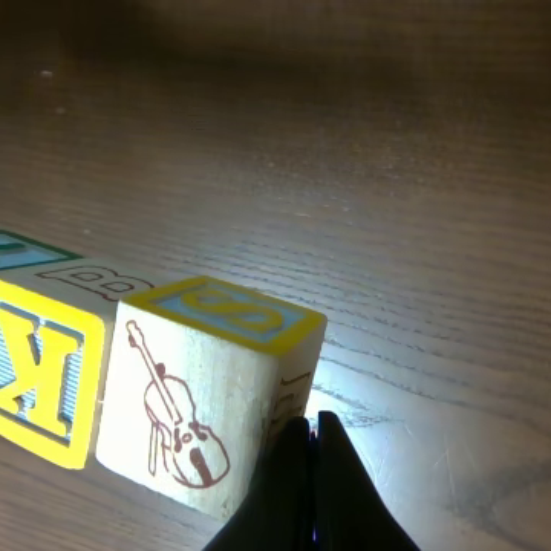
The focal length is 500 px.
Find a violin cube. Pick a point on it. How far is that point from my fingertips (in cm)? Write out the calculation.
Where the fingertips would meet: at (297, 455), depth ≈ 9.5 cm
Violin cube: at (196, 406), depth ≈ 8.0 cm
Ahead = object depth - fingertip depth = 8.0 - 9.5 = -1.5 cm
Right of the fingertips ≈ -1.6 cm
Down from the fingertips ≈ -1.3 cm
Total distance = √(ahead² + right² + down²) = √((-1.5)² + (-1.6)² + (-1.3)²) = 2.5 cm
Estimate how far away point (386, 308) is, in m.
0.21
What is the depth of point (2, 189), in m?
0.25
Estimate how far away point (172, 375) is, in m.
0.08
